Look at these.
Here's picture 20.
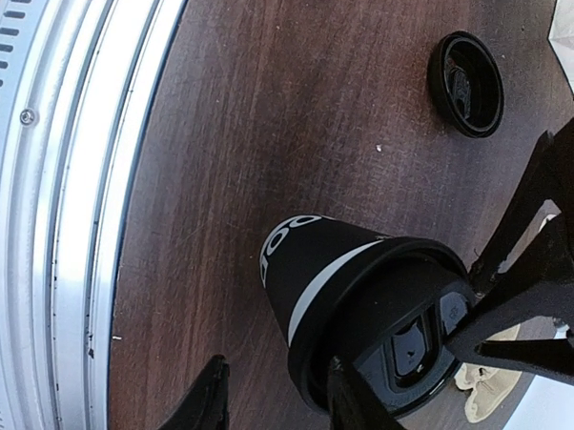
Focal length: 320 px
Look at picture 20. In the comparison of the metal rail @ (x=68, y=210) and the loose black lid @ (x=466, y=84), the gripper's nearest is the metal rail.
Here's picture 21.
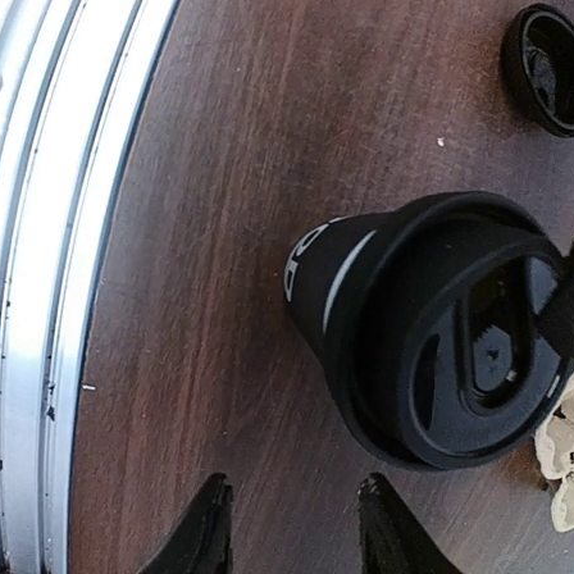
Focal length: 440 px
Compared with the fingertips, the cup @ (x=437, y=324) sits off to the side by 3.3 cm to the right.
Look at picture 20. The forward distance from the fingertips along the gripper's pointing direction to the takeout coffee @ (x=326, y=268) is 3.6 cm.
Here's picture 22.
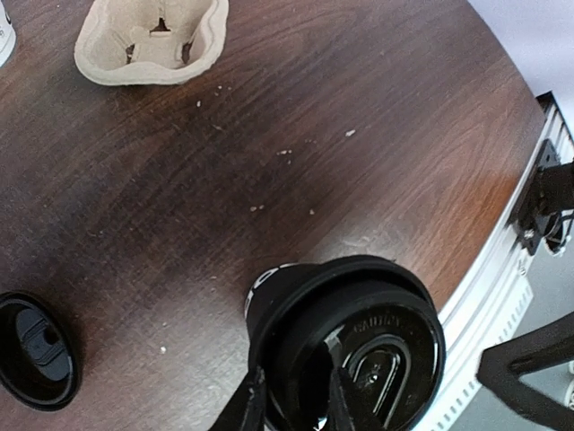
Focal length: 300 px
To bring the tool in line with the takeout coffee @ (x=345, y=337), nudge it right.
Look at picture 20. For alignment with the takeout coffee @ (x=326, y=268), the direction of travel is right.
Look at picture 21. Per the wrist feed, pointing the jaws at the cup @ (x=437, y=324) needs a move up.
